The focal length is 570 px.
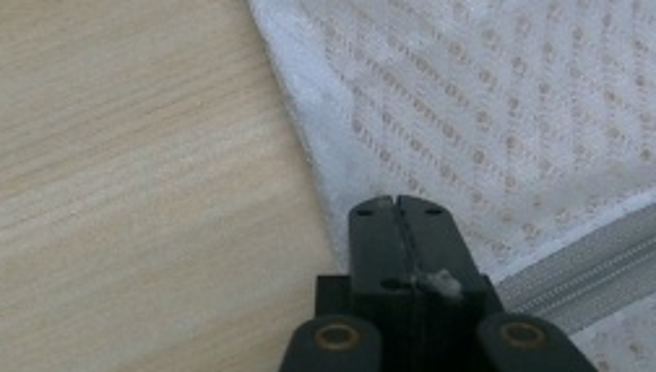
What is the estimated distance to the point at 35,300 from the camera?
11.0cm

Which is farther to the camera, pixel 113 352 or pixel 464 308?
pixel 113 352

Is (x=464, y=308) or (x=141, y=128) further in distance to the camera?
(x=141, y=128)

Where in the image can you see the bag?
(602, 50)

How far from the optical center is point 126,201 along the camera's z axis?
11.5 cm

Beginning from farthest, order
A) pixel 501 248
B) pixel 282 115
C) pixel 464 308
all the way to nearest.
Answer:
1. pixel 282 115
2. pixel 501 248
3. pixel 464 308

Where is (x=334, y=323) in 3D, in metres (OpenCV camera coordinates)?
(0.001, 0.018, 0.072)

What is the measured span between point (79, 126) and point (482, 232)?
84 mm

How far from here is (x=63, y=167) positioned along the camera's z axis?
0.115 m

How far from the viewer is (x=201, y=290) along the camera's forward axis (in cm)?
11.2

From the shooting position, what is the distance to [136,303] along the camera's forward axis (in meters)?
0.110

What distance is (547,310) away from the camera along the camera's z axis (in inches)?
3.82

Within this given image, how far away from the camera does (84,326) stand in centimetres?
10.9

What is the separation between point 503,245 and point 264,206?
48 millimetres

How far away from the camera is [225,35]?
0.124m

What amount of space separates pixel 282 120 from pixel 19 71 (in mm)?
55

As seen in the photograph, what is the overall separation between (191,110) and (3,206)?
4.1cm

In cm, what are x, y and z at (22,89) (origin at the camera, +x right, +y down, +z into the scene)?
(-6.3, -2.0, 11.8)
